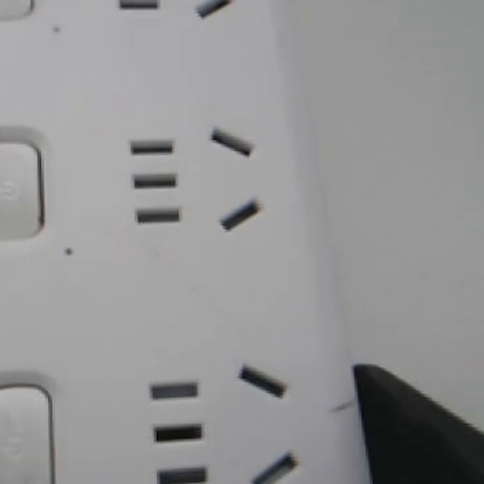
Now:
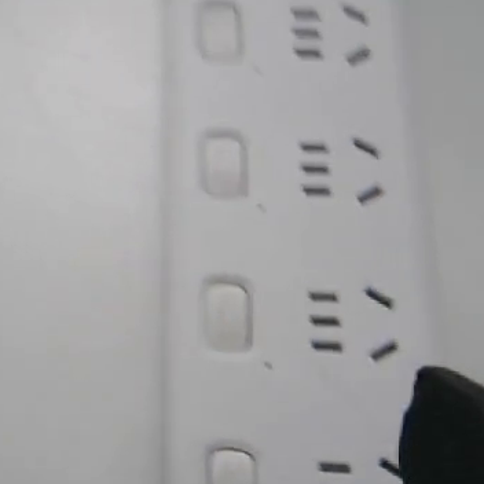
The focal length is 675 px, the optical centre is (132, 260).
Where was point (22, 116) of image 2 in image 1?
out of view
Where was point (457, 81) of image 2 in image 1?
out of view
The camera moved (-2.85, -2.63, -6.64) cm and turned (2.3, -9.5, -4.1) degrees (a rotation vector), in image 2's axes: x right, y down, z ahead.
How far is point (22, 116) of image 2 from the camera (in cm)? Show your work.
In image 1: out of view, so can't triangulate
Depth ≈ 23.8 cm
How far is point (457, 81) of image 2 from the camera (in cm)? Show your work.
In image 1: out of view, so can't triangulate
Depth ≈ 23.1 cm
